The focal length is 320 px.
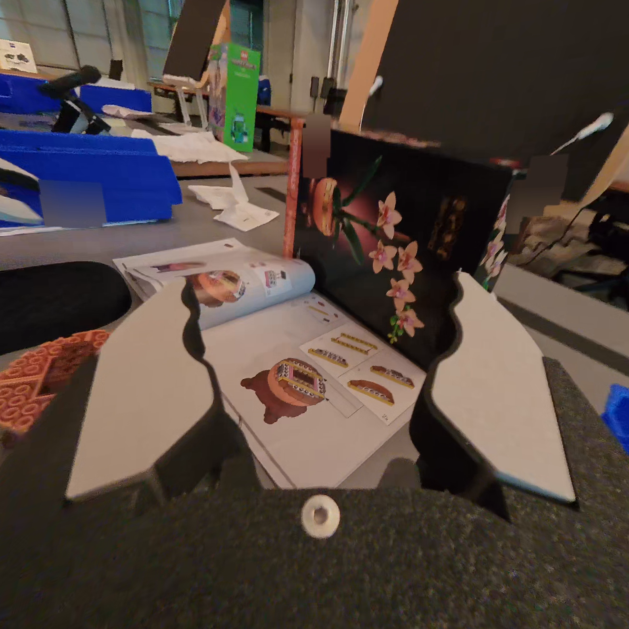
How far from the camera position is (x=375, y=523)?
0.050 metres

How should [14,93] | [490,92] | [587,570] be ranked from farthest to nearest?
[14,93] → [490,92] → [587,570]

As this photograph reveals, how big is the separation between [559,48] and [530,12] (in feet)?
0.160

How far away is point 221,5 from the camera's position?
0.986 meters

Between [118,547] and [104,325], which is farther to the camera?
[104,325]

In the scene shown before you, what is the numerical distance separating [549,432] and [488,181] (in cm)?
20.7

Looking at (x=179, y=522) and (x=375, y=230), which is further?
(x=375, y=230)

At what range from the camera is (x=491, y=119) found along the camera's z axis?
1.022ft

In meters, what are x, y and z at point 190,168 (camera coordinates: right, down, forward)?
(-0.303, -0.360, 0.767)

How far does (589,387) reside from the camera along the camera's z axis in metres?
0.326

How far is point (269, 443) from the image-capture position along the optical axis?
238 mm

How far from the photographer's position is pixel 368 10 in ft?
15.230

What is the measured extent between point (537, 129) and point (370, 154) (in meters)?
0.161

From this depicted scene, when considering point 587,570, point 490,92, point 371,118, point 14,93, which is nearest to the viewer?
point 587,570

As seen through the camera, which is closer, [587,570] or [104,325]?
[587,570]

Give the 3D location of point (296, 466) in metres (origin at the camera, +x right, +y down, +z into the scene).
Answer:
(-0.012, 0.103, 0.226)

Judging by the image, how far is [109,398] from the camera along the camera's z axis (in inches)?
2.93

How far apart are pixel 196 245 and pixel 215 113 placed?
2.361ft

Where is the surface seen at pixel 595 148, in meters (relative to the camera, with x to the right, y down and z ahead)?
(0.242, -0.144, 0.262)

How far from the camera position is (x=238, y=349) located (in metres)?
0.313

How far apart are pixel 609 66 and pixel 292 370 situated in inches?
14.67

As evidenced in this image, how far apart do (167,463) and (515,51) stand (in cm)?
42.7

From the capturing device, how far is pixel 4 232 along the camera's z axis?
0.443 m
